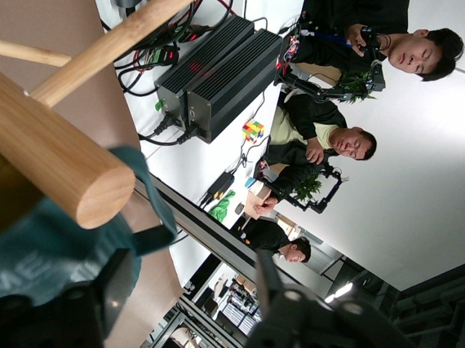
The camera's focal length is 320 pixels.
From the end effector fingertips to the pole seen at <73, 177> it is 3.7in.
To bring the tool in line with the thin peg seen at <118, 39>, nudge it left.
